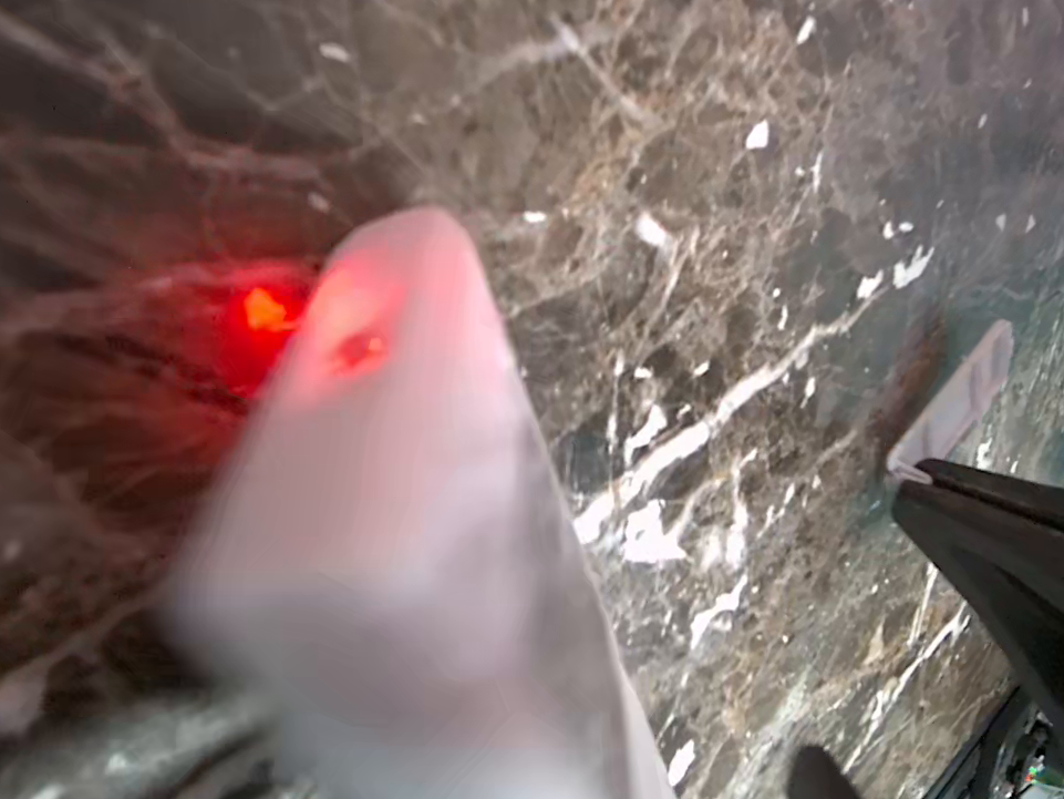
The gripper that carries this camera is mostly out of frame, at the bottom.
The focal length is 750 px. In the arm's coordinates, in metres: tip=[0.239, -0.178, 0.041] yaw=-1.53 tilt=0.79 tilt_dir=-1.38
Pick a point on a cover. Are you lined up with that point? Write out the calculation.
Cover: pixel (959, 400)
Going straight down, the gripper lands at: (467, 665)
Error right in the picture ≈ 0.182 m
Error up in the picture ≈ -0.012 m (measured in the arm's xy plane; from this camera angle, the point appears above the landing spot)
Picture right, in the arm's axes = (cos(yaw), sin(yaw)) = (cos(-1.53), sin(-1.53)) = (0.041, -0.999)
Picture up, in the arm's axes = (-sin(yaw), cos(yaw)) = (0.999, 0.041)
Move = error right × picture right + error up × picture up = 0.182 × (0.041, -0.999) + (-0.012) × (0.999, 0.041) = (-0.005, -0.182) m
Goal = tip + move = (0.239, -0.178) + (-0.005, -0.182) = (0.234, -0.360) m
Length of the move = √((-0.005)² + (-0.182)²) = 0.182 m
Lined up (within 0.02 m)? 0.182 ≥ 0.02, so no
